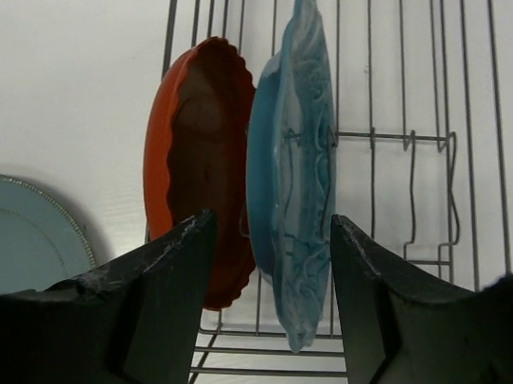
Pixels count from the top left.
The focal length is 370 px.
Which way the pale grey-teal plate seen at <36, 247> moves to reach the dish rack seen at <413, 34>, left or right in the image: right.
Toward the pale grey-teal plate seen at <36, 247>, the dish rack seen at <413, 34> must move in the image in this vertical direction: down.
